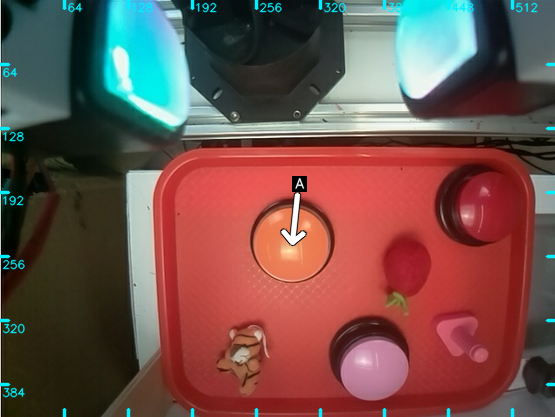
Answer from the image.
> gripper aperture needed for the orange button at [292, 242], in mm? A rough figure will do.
79 millimeters
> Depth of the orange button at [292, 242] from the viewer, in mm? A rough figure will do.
275 millimeters
